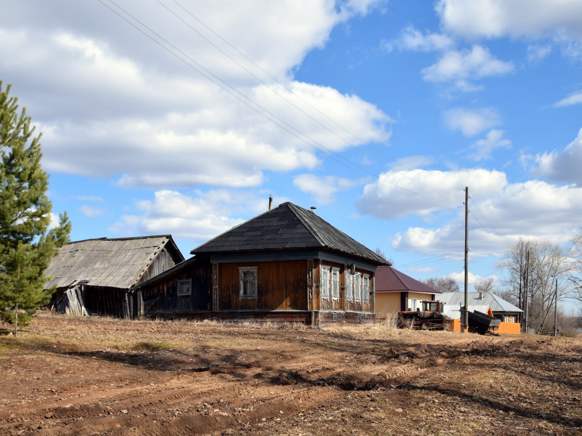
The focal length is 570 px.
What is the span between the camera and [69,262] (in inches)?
1449

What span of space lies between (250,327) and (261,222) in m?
6.56

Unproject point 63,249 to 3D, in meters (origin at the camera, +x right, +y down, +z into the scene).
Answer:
(-15.95, 2.24, 39.93)

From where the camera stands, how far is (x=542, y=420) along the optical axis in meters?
7.96

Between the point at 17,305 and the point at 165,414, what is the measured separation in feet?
29.2

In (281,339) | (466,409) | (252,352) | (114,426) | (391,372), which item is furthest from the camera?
(281,339)

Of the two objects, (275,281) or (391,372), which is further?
(275,281)

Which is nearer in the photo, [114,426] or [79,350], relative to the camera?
[114,426]

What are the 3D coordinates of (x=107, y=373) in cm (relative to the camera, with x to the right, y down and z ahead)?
(-350, 297, 1087)

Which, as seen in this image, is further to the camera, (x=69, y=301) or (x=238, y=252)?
(x=69, y=301)

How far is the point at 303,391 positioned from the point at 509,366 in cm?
688

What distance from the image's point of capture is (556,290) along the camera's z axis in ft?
238

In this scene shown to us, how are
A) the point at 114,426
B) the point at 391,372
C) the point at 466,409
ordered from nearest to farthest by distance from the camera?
1. the point at 114,426
2. the point at 466,409
3. the point at 391,372

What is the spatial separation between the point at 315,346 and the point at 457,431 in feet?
32.9

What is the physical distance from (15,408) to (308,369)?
20.2ft

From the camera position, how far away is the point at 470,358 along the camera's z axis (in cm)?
1578

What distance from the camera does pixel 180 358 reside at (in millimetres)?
13030

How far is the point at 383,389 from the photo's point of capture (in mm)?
10012

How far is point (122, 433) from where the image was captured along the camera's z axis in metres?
6.66

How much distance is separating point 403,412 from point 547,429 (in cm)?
186

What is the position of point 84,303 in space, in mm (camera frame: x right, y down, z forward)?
(-11894, 4949, 32871)

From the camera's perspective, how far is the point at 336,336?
21.0m

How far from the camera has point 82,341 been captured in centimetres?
1539
